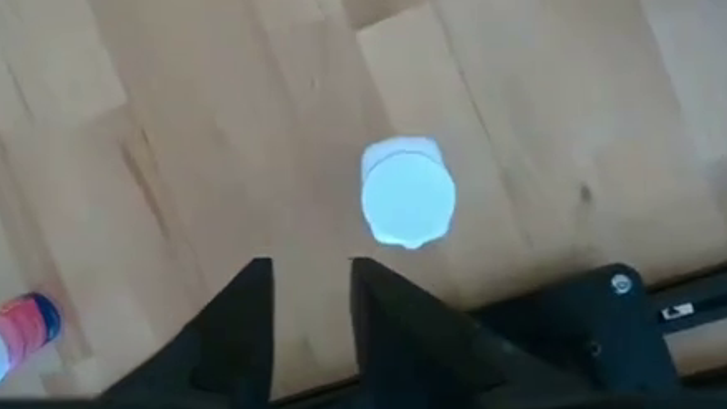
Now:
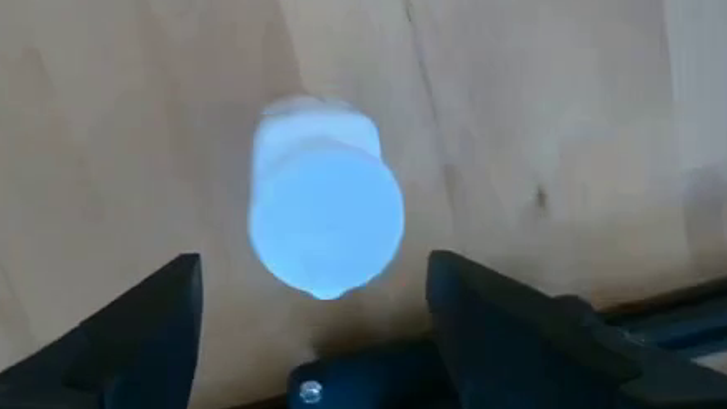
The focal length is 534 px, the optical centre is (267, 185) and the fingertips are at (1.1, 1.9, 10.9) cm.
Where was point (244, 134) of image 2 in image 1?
[356, 165]
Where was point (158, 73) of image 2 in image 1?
[296, 131]
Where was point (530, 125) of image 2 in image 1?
[565, 141]
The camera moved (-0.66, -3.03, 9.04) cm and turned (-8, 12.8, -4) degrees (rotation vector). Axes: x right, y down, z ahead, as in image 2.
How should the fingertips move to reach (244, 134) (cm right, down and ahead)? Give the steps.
Same point in image 1: (356, 165)
Lens distortion: small
Corrected for the turn = (356, 165) rotated by (8, -12.8, 4) degrees = (240, 92)
Disparity in y = 92 - 134 = -42 px
Pixels from centre = 92 - 185 = -93 px
Depth = (focal length * move down - pixels from centre * move ahead) / disparity = (534 * (-3.03) - (-93) * 9.04) / (-42) = (-1618.02 - (-840.72)) / (-42) = -777.3 / (-42) = 18.5 cm
Right of the camera = (x - centre x) * depth / focal length = (244 - 267) * 18.5 / 534 = -0.8 cm
Down from the camera = (y - centre y) * depth / focal length = (134 - 185) * 18.5 / 534 = -1.8 cm
Offset = (right, down, depth) - fingertips = (-0.8, -1.8, 18.5) - (1.1, 1.9, 10.9) = (-1.9, -3.7, 7.6) cm
If I closed now, would that point be between the fingertips? no
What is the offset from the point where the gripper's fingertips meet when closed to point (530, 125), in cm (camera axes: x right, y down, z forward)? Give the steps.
Same point in image 1: (565, 141)
Lens distortion: small
Corrected for the turn = (565, 141) rotated by (8, -12.8, 4) degrees = (432, 88)
Disparity in x = 432 - 530 = -98 px
Pixels from centre = 432 - 267 = 165 px
Depth = (focal length * move right - pixels from centre * move ahead) / disparity = (534 * (-0.66) - 165 * 9.04) / (-98) = (-352.44 - 1491.6) / (-98) = -1844.04 / (-98) = 18.8 cm
Right of the camera = (x - centre x) * depth / focal length = (530 - 267) * 18.8 / 534 = 9.3 cm
Down from the camera = (y - centre y) * depth / focal length = (125 - 185) * 18.8 / 534 = -2.1 cm
Offset = (right, down, depth) - fingertips = (9.3, -2.1, 18.8) - (1.1, 1.9, 10.9) = (8.2, -4.0, 7.9) cm
If I closed now, would that point be between the fingertips? no
